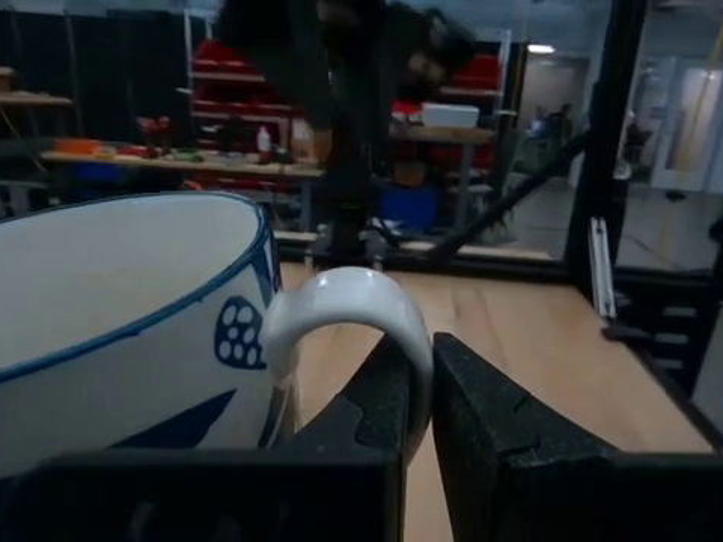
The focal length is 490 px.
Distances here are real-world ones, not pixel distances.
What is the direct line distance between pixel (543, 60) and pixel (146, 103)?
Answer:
Roughly 321.8 cm in a straight line.
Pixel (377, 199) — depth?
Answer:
Pixel (377, 199) sits about 76.9 cm away.
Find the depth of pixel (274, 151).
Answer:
Maybe 304.9 cm.
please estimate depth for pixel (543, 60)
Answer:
I'd estimate 405.2 cm.
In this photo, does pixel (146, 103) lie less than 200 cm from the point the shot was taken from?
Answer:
no
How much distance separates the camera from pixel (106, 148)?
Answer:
Roughly 308.7 cm.
